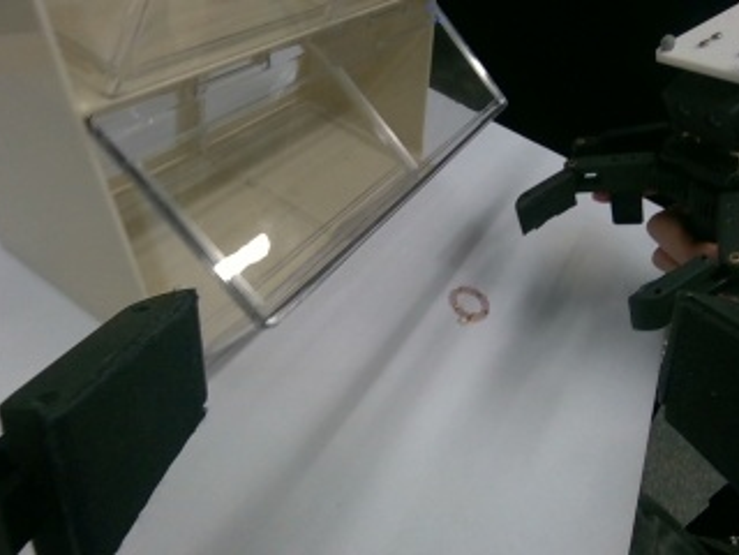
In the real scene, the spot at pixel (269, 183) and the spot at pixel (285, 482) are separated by 0.134 metres, point to point.
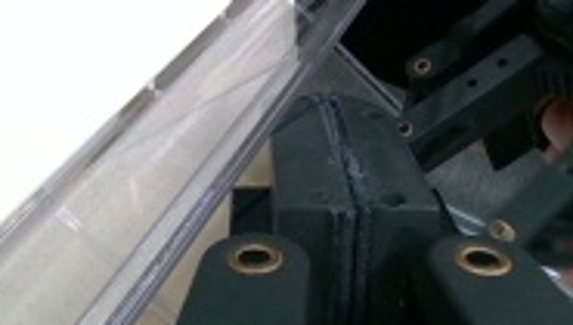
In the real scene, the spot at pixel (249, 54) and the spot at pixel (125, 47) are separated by 0.047 metres, point to point.
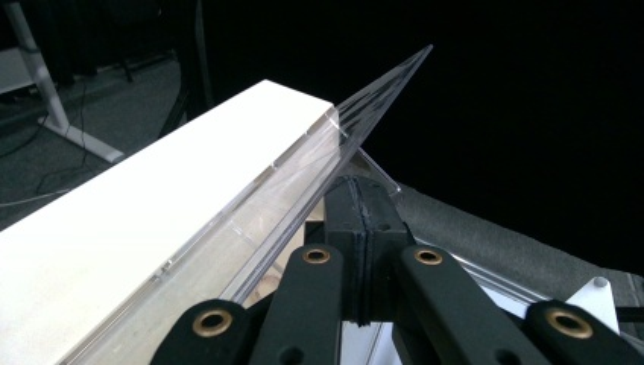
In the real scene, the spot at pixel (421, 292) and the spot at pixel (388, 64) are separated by 1.113 metres, point to point.
